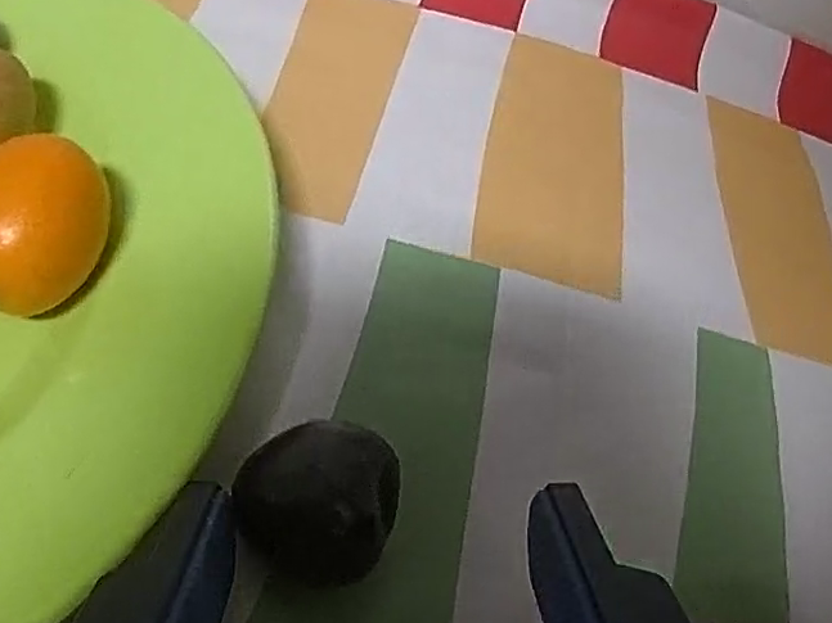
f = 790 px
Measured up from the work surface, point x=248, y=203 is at 2.0 cm.
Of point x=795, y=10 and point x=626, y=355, point x=626, y=355 is lower.
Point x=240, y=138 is 2.0 cm above the work surface.
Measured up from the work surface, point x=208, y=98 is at 1.9 cm.
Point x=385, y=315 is 0.0 cm above the work surface.
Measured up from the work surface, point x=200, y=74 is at 2.0 cm.
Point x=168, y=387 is 1.7 cm above the work surface.
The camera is 13.1 cm above the work surface.
